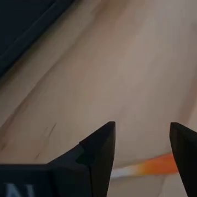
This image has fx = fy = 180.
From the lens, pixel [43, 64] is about 0.161 m away.
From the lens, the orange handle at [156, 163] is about 0.156 m away.
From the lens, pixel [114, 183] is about 0.146 m away.
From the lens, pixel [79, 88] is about 0.161 m away.
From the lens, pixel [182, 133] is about 0.081 m away.
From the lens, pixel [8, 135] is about 0.143 m away.
